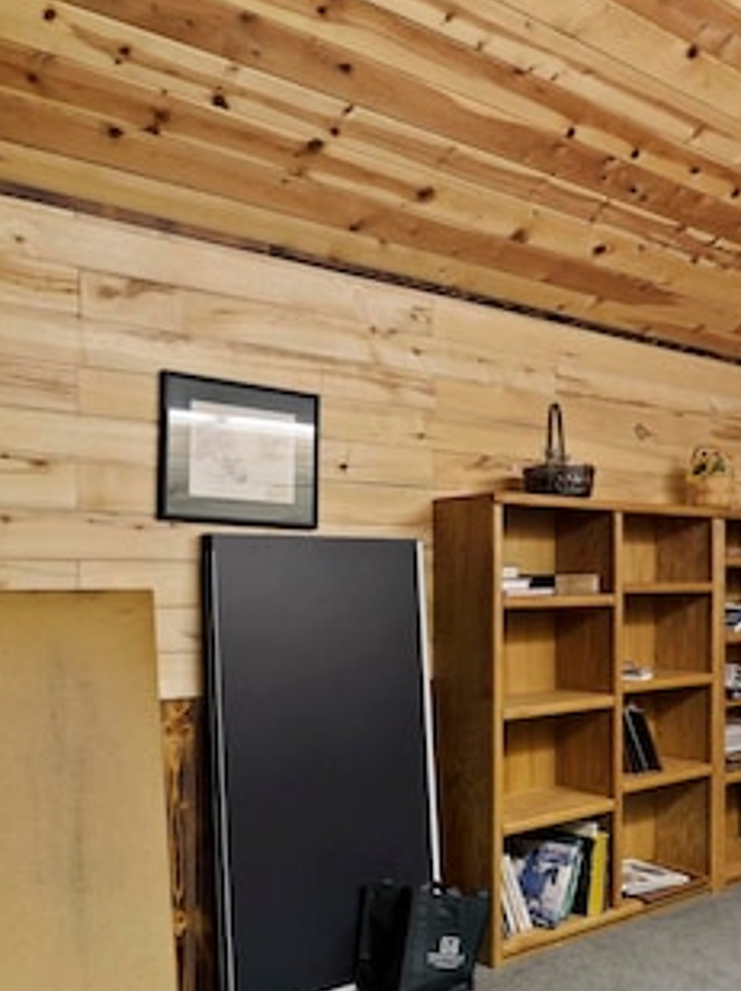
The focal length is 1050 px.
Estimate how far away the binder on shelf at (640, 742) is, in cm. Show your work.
Endpoints: (629, 704), (648, 772)
Real size ≈ 25.2 cm
Apparent size = √((648 - 629)² + (772 - 704)²) = 71 px
Depth = focal length · real size / apparent size = 1050 · 25.2 / 71 = 372.7 cm
